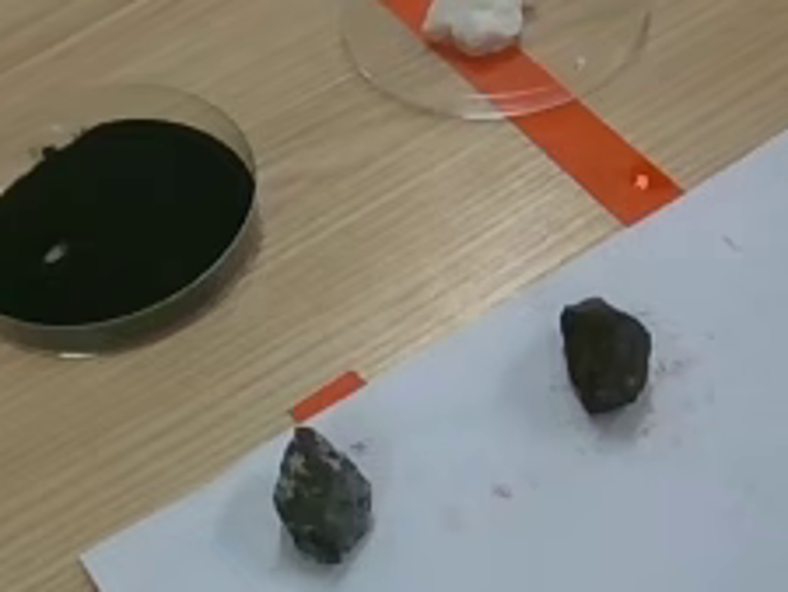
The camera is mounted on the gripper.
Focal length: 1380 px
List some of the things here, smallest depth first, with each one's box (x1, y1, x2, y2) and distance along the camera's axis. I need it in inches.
dark rock: [273, 427, 371, 564]; 11.9 in
dark rock: [560, 298, 651, 417]; 12.6 in

